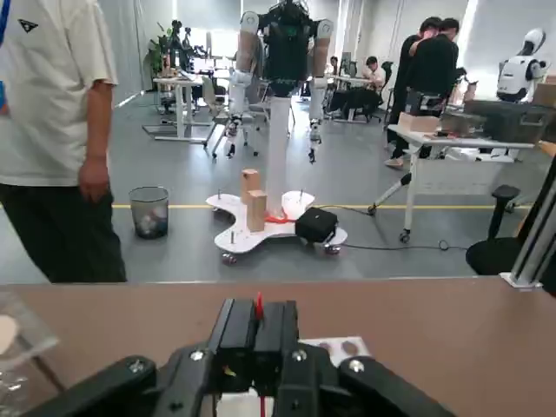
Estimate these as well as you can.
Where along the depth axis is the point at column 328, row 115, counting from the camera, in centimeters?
Approximately 666.2 cm.

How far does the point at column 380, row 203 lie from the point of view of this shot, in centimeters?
Approximately 273.8 cm.

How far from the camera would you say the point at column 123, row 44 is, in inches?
Approximately 250.3 in.

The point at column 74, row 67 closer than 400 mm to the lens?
No.

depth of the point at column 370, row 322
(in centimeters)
Approximately 58.9 cm.

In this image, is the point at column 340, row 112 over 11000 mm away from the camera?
No.

